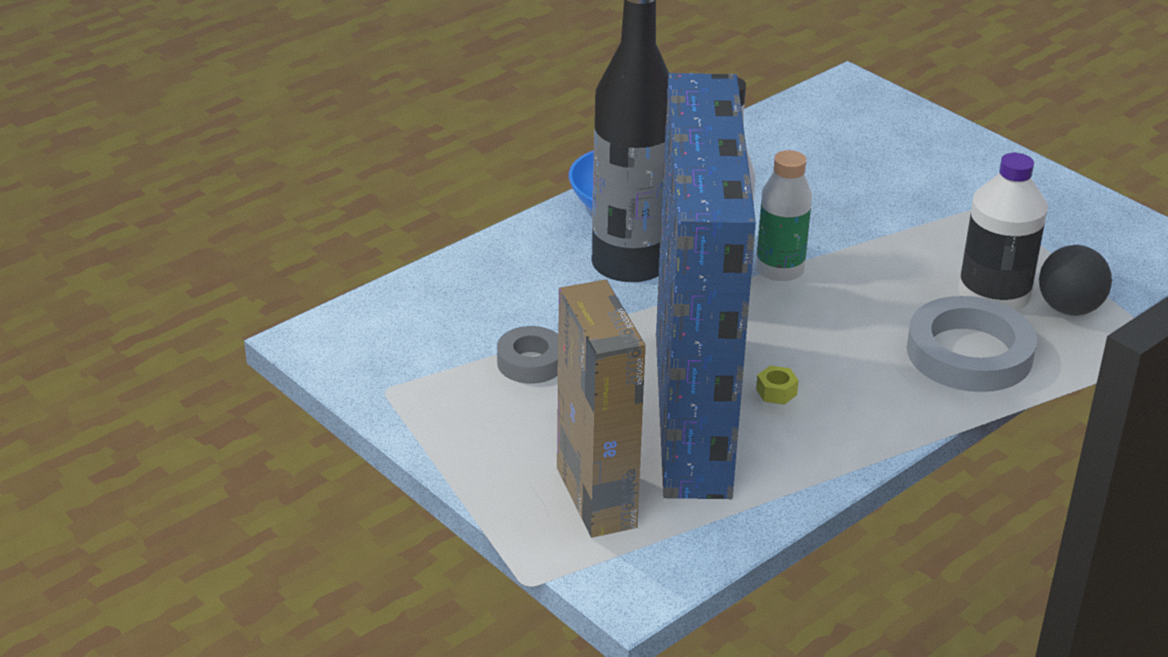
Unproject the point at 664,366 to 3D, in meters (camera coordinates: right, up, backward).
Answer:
(0.067, -0.032, -1.579)

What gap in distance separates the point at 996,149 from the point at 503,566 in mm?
812

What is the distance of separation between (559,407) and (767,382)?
21.8 cm

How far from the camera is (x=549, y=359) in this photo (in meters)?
1.691

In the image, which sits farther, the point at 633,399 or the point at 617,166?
the point at 617,166

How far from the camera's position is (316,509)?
9.165 ft

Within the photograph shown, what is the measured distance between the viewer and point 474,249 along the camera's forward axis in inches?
73.40

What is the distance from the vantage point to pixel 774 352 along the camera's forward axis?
1.736m

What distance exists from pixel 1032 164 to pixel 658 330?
1.229 feet

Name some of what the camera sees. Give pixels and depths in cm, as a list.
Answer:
- ball (1075,280): 174.7 cm

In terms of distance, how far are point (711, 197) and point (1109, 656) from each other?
1.609 ft

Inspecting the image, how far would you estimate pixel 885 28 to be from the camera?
4.057 meters

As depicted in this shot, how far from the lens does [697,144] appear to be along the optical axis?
1497 mm

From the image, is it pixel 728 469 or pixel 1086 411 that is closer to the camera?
pixel 728 469

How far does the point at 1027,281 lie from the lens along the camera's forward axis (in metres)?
1.781

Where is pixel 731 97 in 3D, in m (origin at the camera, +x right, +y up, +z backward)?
(0.121, 0.190, -1.560)

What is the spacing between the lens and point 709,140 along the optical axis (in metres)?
1.502

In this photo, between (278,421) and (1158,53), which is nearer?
(278,421)
